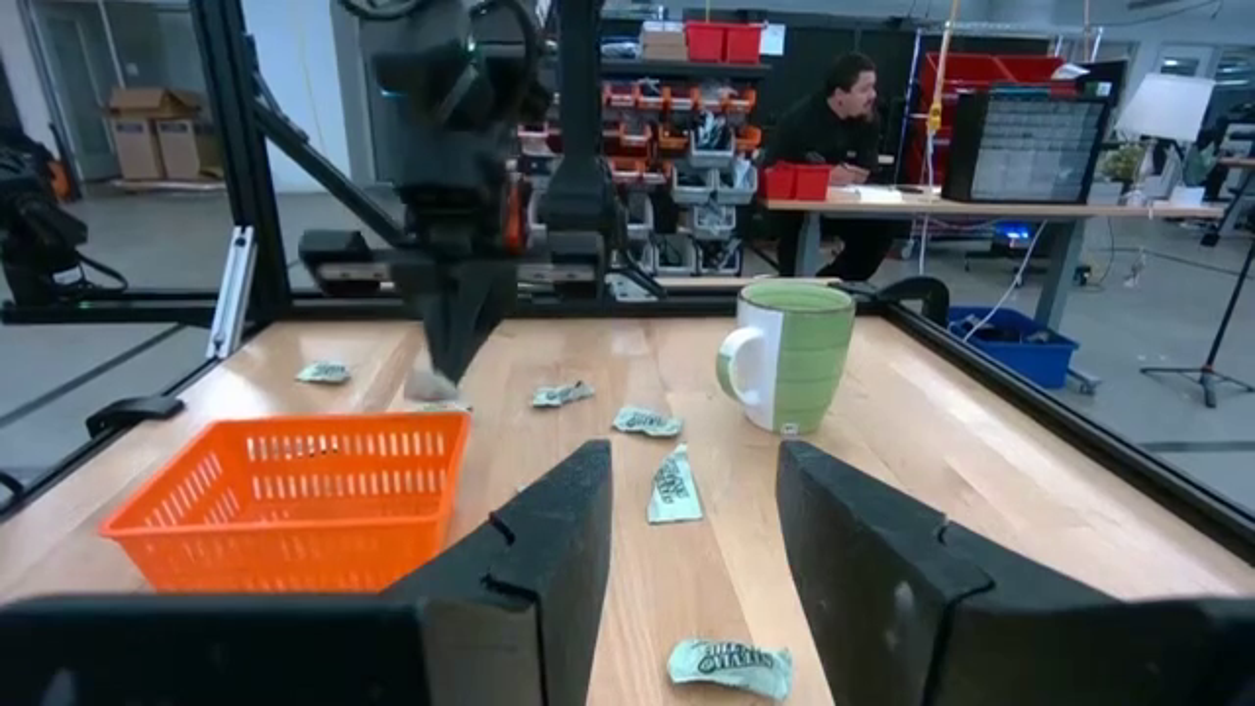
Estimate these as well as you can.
The orange slotted plastic bin at (299,503) sits, compared with the cup, to the left in the photo.
In this shot, the vertical image direction of the cup with respect to the orange slotted plastic bin at (299,503) is up.
